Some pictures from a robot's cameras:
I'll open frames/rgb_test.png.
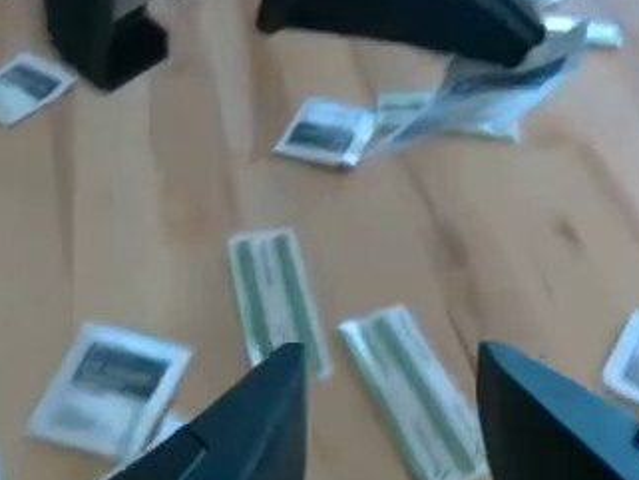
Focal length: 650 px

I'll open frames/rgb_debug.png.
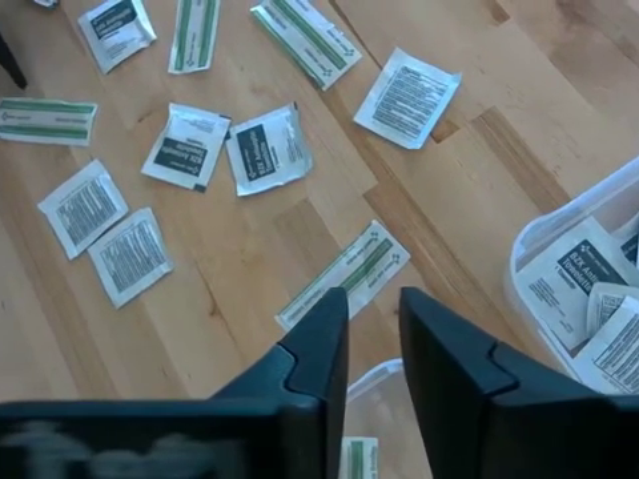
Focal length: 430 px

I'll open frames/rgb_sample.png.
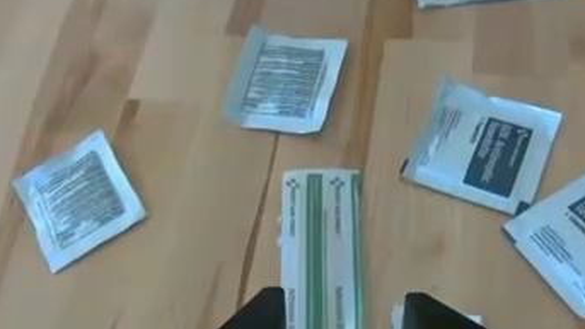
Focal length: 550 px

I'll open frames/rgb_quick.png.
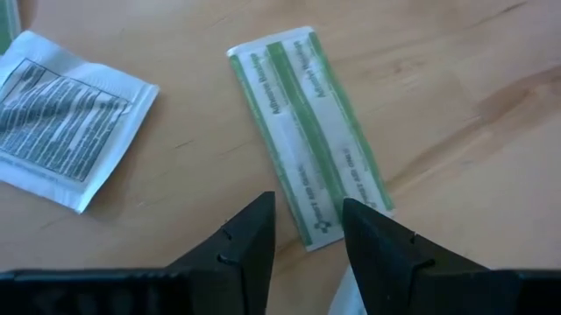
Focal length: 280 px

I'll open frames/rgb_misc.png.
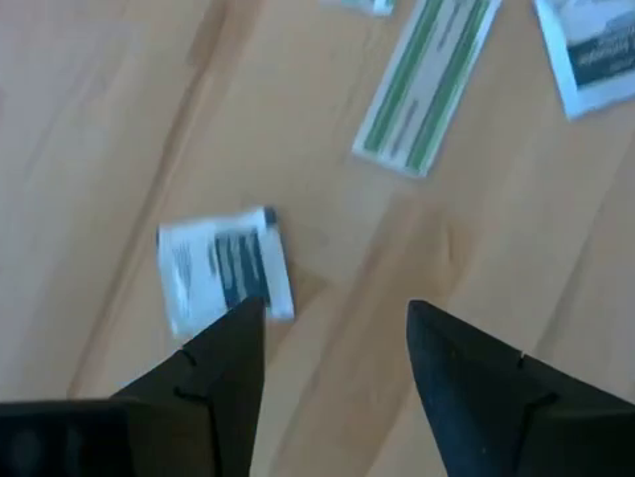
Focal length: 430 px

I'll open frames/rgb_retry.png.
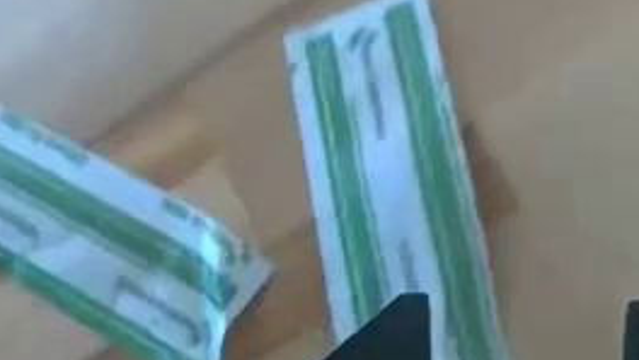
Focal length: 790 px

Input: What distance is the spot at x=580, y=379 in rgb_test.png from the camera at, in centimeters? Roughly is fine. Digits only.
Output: 29
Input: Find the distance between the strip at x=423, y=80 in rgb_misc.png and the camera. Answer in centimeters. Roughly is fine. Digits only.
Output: 19
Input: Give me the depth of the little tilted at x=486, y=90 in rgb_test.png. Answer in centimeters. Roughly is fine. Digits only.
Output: 19
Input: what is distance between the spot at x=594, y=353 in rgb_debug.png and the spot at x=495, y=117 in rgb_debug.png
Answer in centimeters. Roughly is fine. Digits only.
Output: 15
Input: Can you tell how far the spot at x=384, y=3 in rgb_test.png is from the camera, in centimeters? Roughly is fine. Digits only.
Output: 19
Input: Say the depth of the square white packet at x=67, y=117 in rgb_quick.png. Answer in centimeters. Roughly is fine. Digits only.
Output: 11
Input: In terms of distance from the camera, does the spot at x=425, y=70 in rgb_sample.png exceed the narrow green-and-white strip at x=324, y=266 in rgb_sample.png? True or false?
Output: true
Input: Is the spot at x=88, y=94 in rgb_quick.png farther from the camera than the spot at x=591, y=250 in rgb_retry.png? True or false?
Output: false
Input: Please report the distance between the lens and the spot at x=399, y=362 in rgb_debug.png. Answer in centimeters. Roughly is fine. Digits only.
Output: 25
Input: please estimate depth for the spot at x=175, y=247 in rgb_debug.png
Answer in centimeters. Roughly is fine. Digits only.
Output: 30
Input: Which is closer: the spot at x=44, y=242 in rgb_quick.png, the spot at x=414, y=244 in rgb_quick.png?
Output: spot at x=414, y=244 in rgb_quick.png
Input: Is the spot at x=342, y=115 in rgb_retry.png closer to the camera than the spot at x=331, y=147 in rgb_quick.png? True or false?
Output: false
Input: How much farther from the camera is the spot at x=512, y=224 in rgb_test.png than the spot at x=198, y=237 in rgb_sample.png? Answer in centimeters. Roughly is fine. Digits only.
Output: 10
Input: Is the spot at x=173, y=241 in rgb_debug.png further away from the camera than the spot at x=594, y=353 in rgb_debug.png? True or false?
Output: true
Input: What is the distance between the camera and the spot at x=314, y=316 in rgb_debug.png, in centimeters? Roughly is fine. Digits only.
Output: 9
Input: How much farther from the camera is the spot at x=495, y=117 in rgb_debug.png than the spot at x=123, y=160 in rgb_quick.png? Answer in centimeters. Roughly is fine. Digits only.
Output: 16
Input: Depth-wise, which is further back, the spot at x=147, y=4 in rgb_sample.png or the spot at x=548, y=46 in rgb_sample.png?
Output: spot at x=147, y=4 in rgb_sample.png
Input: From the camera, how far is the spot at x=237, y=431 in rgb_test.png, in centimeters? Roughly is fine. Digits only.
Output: 7
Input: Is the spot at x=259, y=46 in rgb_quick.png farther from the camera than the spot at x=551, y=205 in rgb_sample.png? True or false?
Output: false
